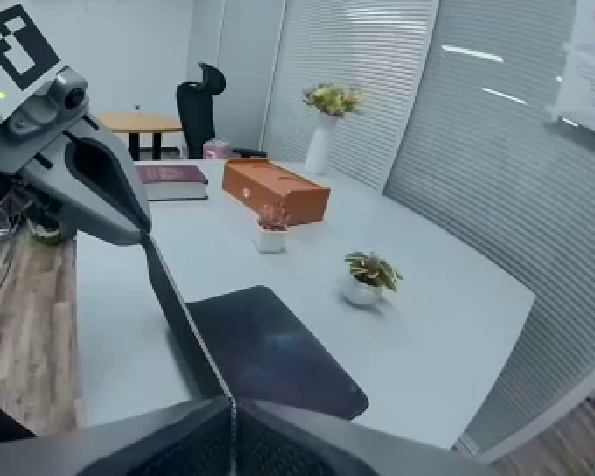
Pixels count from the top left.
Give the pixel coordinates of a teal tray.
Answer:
not in frame
Could you figure out which of pixel x=226, y=212 and pixel x=448, y=336 is farther away?
Answer:
pixel x=226, y=212
I'm trying to figure out if the mat seen at x=280, y=345 or pixel x=242, y=90 is closer to the camera. Which?
Answer:
mat seen at x=280, y=345
